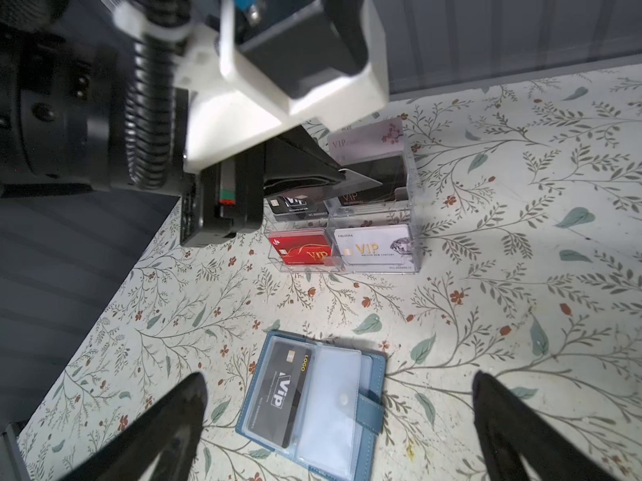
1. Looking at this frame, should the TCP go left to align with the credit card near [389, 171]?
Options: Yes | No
No
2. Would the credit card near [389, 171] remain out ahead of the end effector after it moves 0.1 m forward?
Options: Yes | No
Yes
